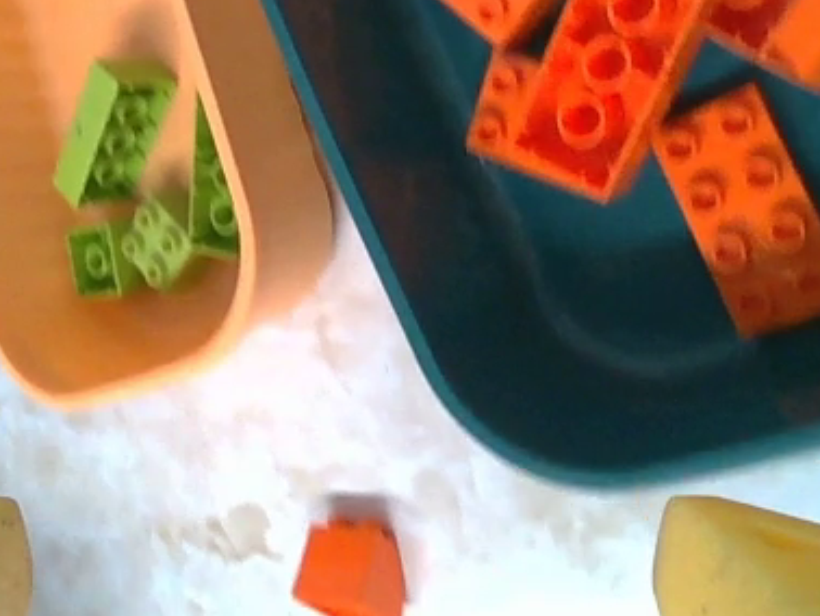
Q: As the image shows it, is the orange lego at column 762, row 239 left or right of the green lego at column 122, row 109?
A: right
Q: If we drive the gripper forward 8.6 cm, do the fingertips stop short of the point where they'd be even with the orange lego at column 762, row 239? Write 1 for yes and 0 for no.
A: 1
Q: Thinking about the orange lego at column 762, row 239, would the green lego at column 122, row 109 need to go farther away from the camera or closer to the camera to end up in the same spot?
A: closer
